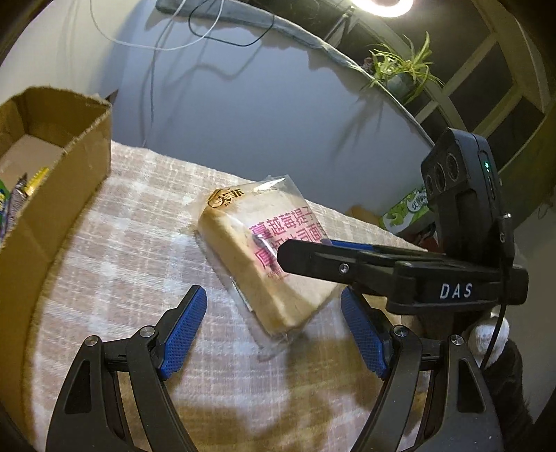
| front-most of the green packet seen at (407, 212), the checked tablecloth seen at (115, 250) | The checked tablecloth |
| est. distance the green packet seen at (407, 212) to the point at (106, 322) | 971mm |
| depth gap the point at (210, 80) vs the point at (173, 215) | 276mm |
| depth reading for the point at (182, 67) | 390mm |
| point-to-point distance the checked tablecloth seen at (115, 250)–the point at (182, 67) | 526mm |
| the point at (383, 81) rearward offset from the point at (106, 322) | 318mm |
| the point at (383, 81) → the point at (329, 323) length | 589mm |
| the point at (446, 304) z-depth | 61mm |
